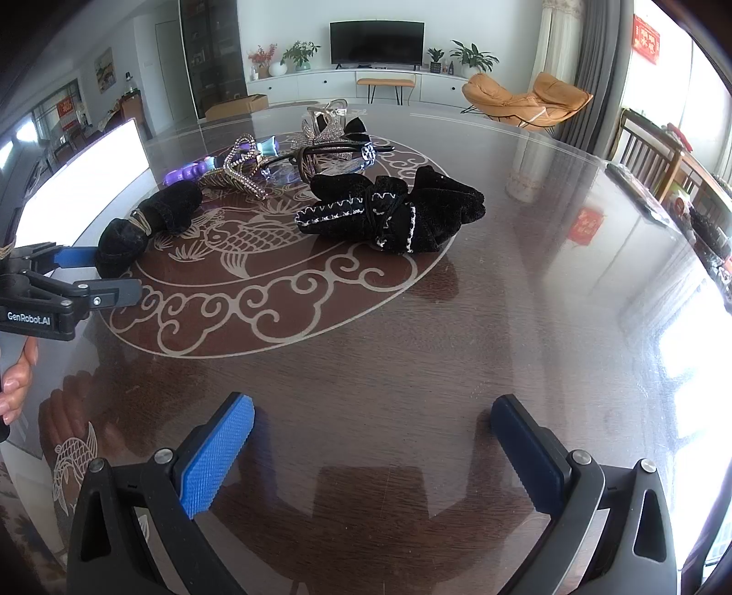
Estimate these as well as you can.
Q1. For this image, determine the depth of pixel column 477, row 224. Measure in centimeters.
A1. about 19.3 centimeters

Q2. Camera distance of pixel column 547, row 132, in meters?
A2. about 1.483 meters

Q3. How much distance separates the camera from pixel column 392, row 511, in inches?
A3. about 3.6 inches

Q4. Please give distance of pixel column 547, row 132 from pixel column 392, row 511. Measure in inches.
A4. about 94.8 inches

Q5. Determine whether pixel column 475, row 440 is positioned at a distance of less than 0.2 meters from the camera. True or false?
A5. true

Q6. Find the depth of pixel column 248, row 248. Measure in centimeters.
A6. about 17.7 centimeters

